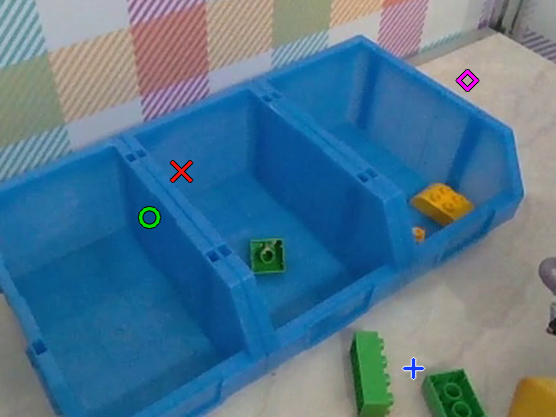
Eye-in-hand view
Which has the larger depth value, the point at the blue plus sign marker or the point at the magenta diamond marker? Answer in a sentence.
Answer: The point at the magenta diamond marker is further away.
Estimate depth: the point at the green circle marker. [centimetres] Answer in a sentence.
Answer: I'd say 54.1 centimeters.
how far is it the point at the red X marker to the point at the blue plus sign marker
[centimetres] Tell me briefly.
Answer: Somewhere around 28.6 centimeters.
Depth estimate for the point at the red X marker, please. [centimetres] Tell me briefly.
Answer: 61.6 centimeters, roughly.
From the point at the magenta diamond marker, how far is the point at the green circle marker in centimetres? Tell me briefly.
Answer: Close to 50.0 centimeters.
